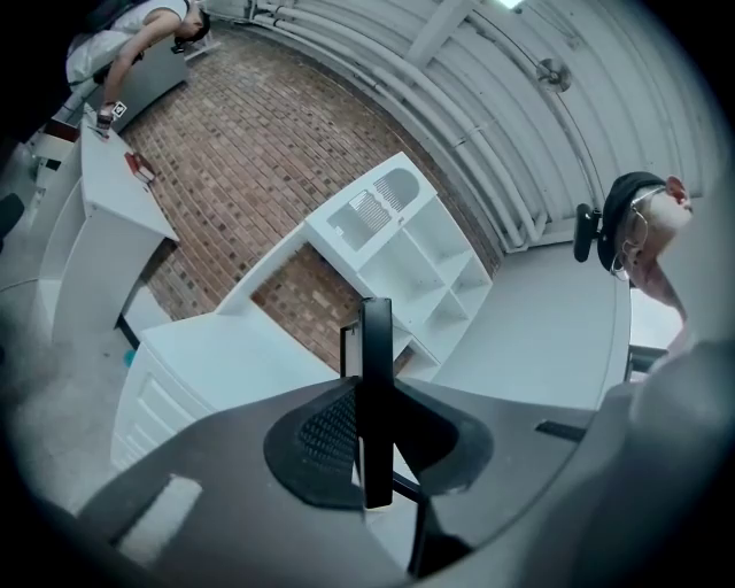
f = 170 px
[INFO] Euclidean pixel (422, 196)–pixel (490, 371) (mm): 800
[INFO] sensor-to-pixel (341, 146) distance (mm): 788
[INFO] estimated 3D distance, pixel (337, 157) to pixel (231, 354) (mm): 1003
